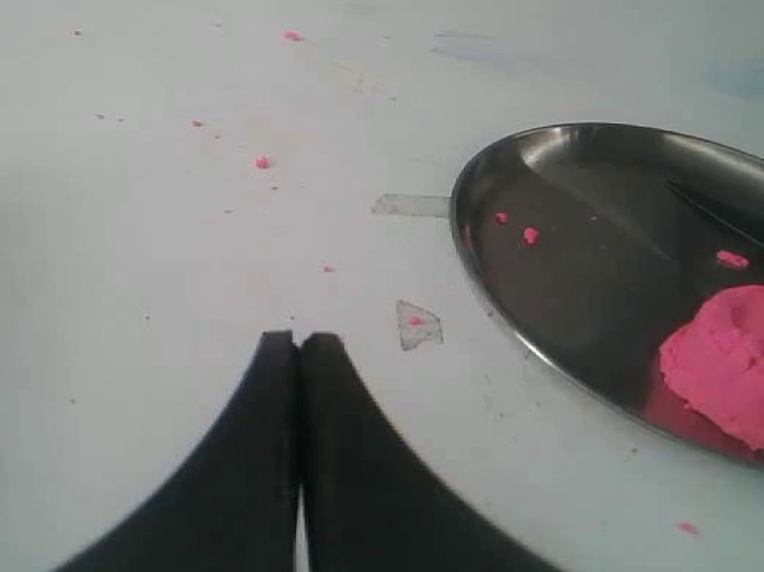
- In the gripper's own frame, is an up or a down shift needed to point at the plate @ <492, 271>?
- Down.
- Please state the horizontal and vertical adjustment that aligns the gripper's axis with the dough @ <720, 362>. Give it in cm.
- Right: 17.7 centimetres; down: 10.2 centimetres.
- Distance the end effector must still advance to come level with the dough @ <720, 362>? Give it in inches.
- 6.3 inches.
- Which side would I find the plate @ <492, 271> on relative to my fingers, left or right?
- Right.
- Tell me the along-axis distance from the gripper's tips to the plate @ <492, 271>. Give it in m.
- 0.233 metres.
